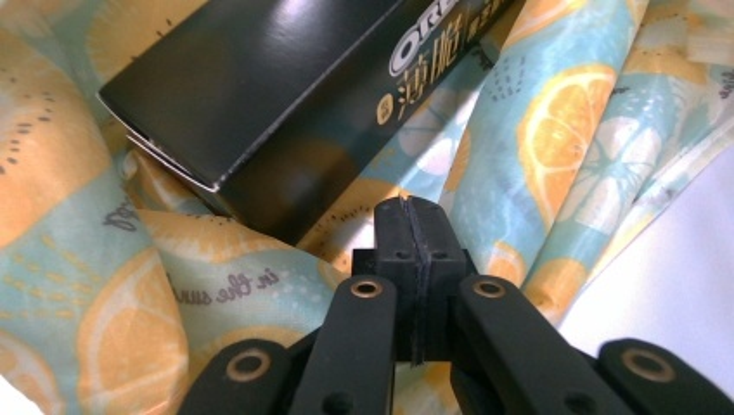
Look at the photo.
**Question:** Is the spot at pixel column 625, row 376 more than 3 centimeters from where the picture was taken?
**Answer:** Yes

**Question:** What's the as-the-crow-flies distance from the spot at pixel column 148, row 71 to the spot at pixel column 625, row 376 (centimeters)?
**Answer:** Around 11.7 centimeters.

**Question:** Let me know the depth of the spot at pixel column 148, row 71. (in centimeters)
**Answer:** It's about 9.4 centimeters away.

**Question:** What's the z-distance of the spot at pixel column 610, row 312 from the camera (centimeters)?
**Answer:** Somewhere near 10.9 centimeters.

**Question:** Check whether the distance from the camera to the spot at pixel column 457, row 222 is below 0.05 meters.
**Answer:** No

